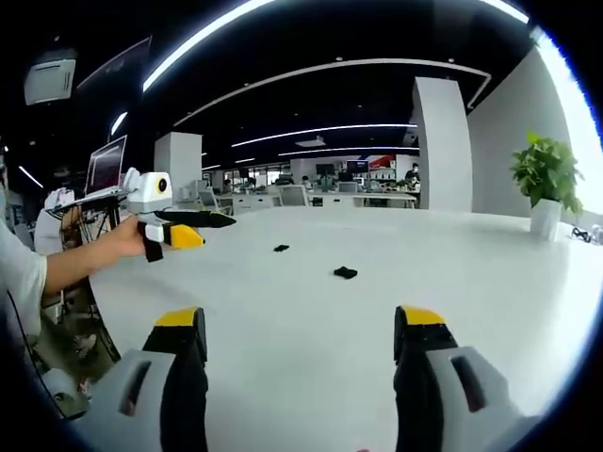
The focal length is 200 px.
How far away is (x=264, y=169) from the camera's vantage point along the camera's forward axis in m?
5.00

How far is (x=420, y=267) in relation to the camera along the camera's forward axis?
0.912ft

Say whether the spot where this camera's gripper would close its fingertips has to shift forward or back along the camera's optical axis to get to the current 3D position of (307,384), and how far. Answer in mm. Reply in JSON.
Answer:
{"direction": "back", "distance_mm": 23}

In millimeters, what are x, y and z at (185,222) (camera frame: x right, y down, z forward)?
(-188, -4, 286)

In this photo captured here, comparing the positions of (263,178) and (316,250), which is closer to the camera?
(316,250)

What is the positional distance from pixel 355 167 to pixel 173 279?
4890 millimetres

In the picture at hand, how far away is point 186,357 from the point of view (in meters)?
0.06

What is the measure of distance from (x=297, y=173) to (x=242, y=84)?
8.780ft

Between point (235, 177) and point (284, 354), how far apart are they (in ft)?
17.96

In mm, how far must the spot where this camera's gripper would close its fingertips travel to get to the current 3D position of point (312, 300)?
97

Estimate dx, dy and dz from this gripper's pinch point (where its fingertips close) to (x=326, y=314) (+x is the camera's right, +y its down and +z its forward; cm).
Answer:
(1.6, 3.8, 6.5)

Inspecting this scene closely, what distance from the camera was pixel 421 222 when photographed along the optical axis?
0.64m

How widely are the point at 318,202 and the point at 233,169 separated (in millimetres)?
3469

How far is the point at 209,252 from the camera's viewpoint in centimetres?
39.6

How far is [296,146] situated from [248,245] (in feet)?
15.58

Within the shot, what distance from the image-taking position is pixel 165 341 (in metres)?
0.06

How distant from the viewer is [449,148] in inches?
81.27

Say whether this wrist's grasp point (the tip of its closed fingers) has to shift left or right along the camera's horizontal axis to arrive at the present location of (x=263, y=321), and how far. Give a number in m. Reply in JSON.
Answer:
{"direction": "left", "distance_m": 0.049}

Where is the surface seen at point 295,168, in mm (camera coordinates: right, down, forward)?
(-132, -1448, 4899)

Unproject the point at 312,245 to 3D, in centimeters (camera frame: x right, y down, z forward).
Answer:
(2.6, 4.5, 43.9)

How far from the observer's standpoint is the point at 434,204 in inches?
93.17

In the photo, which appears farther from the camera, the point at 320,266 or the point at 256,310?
the point at 320,266

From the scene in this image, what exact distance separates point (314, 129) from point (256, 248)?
188.44 inches

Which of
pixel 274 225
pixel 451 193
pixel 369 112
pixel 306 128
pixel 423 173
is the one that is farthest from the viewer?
pixel 306 128

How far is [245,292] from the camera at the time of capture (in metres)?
0.24

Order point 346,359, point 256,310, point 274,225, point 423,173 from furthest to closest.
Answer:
1. point 423,173
2. point 274,225
3. point 256,310
4. point 346,359

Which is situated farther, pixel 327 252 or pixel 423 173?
pixel 423 173
